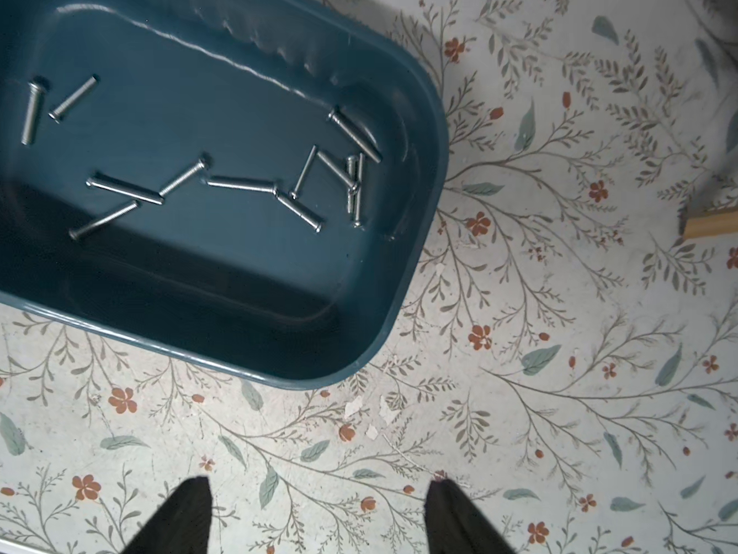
Input: Compared to the surface at (181, 0), how much farther from the lens is the surface at (445, 95)?
Output: 6.3 centimetres
Input: At what distance from the camera does the surface at (33, 362) appear?
Output: 21.2 centimetres
Input: Pick the farther one: the surface at (205, 399) or the surface at (599, 516).
Output: the surface at (599, 516)
Input: How far into the scene is the surface at (230, 170), counting from the camera?
Output: 22.6 centimetres
Input: Now find how far the surface at (599, 516) is from the surface at (205, 399).
Output: 33.1 centimetres
Input: Looking at this photo, what's the depth of the surface at (662, 513)?
Output: 34.3 centimetres
Input: What's the straight distance from the surface at (662, 513) over to the surface at (230, 170)?
Output: 43.1 centimetres
